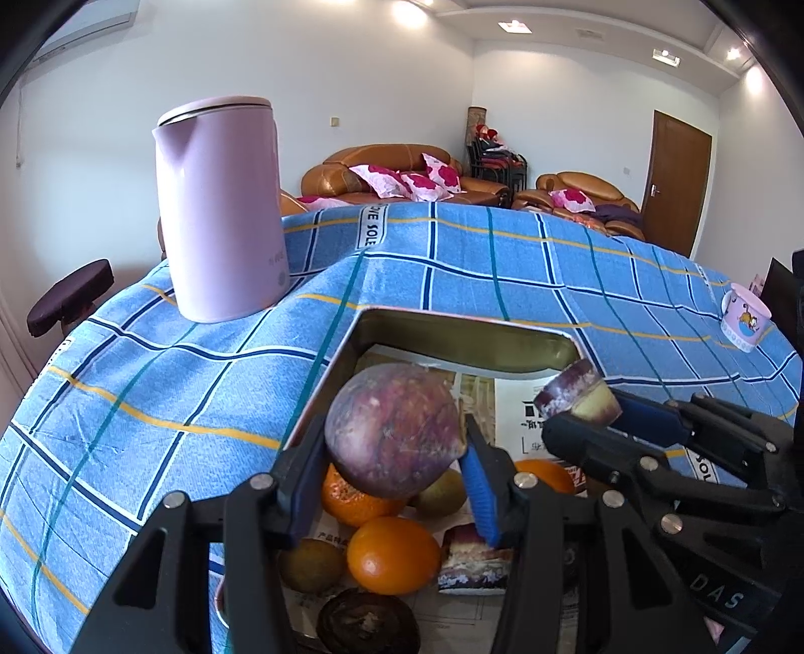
**gripper aperture needed for the dark wrinkled fruit at pixel 392,430, in metres? Number only.**
0.044

**Between the dark wrinkled fruit at pixel 392,430 and the tall pink kettle, what's closest to the camera?**
dark wrinkled fruit

